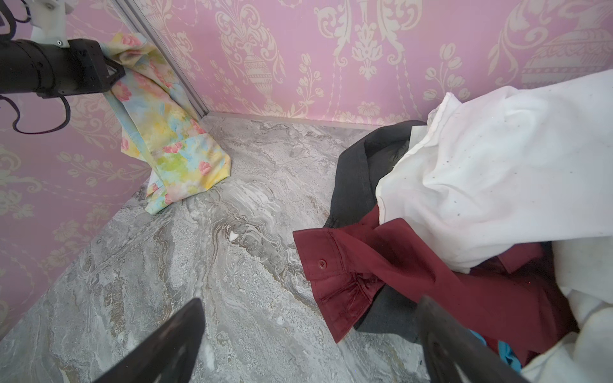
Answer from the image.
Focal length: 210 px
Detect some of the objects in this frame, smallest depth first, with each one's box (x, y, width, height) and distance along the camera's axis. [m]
maroon shirt: [293, 207, 283, 156], 0.181 m
white cloth: [376, 70, 237, 202], 0.219 m
black garment: [324, 120, 102, 222], 0.382 m

